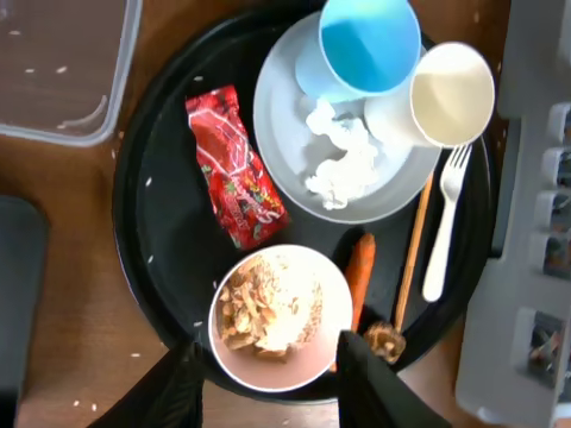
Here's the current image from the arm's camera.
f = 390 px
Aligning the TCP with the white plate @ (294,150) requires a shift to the right.
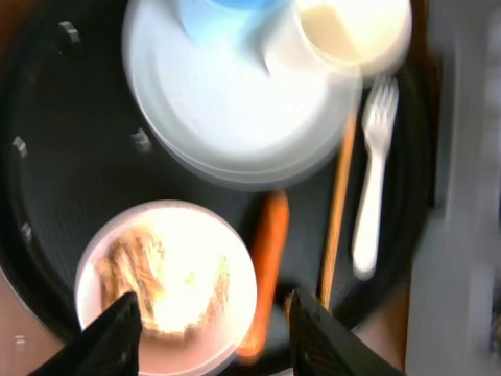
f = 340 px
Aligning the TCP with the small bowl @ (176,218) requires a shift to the left.
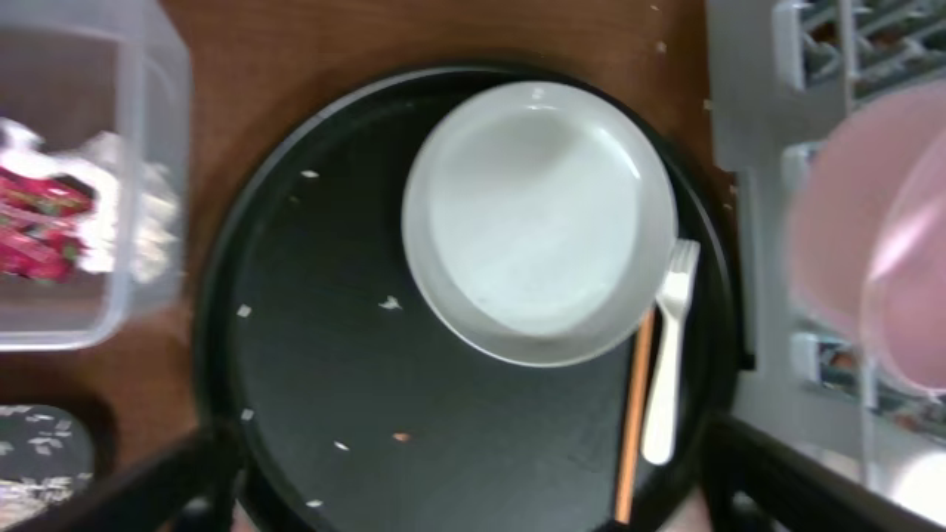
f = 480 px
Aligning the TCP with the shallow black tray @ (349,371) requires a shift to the left.
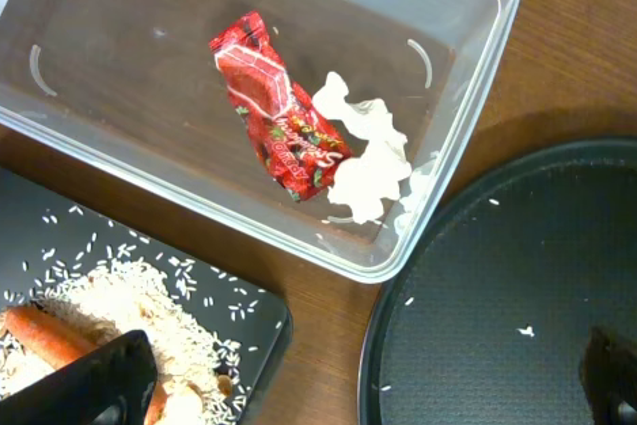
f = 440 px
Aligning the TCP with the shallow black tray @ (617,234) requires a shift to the right.
